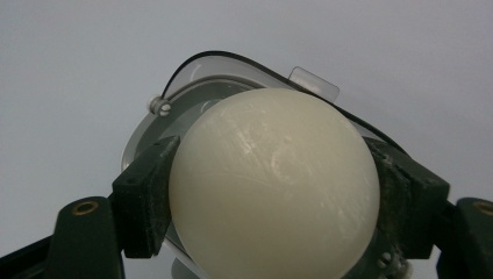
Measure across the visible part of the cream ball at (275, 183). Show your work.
Real size ~ 6.5 cm
Endpoints: (170, 183), (378, 183)
Size in pixels = 378 - 170 = 208 px
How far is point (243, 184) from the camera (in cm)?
7.2
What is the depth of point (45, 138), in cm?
19.1
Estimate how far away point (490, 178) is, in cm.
13.9
